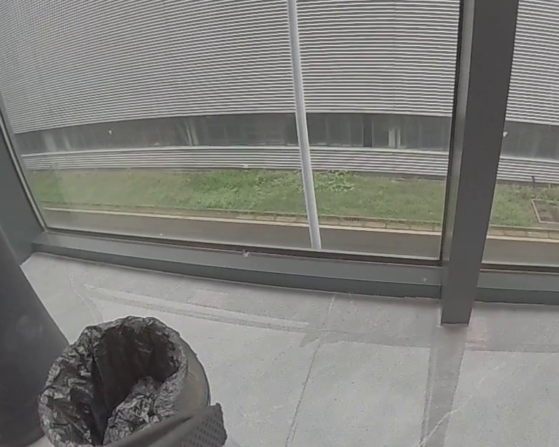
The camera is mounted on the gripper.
The point at 210,105 appears at a camera distance of 32.6 inches.
The point at 341,198 lies at roughly 32.4 inches from the camera.
In the real scene, the point at 192,82 and the point at 434,166 are separated by 22.3 inches, point to point.
Comparing the point at 194,129 with the point at 539,74, the nearer to the camera is the point at 539,74.
From the viewpoint of this photo, the point at 192,82 is 32.1 inches away.
For the point at 336,233 versus the point at 434,166, the deeper object is the point at 336,233.
The point at 539,74 and the point at 210,105 sit about 27.2 inches from each other.
